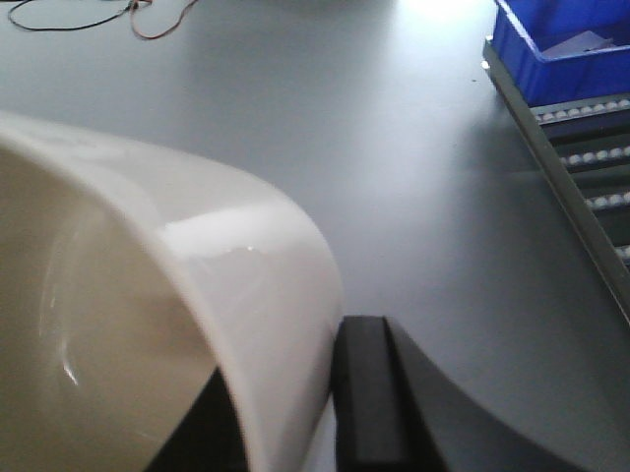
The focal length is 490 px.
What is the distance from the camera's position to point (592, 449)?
3.356 ft

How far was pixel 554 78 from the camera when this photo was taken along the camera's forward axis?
1.254m

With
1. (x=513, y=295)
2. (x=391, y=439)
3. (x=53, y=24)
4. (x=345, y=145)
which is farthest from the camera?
(x=53, y=24)

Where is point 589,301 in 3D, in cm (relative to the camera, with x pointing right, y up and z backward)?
(67.6, -20.4, -122.6)

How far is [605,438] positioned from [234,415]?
1.221 meters

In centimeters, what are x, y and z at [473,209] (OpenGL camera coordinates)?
(44.5, 2.8, -139.0)

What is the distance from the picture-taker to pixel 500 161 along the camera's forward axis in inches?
59.11

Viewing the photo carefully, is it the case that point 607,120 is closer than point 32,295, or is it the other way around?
point 32,295

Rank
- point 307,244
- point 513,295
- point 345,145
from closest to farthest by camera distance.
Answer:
1. point 307,244
2. point 513,295
3. point 345,145

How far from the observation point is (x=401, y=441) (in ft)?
0.257

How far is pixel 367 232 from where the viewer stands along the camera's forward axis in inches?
52.79

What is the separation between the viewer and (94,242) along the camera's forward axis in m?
0.159

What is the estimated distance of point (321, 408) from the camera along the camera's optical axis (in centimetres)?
10.1

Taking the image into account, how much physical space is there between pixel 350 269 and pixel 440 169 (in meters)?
0.455

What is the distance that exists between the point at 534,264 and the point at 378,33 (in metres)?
1.090

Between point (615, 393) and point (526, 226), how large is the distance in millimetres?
461

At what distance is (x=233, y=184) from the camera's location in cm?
12.0

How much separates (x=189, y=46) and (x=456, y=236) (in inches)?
48.15

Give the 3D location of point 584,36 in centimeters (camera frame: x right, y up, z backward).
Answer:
(75.4, 51.8, -139.5)

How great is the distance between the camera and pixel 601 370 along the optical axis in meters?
1.125

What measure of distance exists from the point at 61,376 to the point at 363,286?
1108 mm

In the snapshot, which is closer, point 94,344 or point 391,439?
point 391,439

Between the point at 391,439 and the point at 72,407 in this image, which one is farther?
the point at 72,407
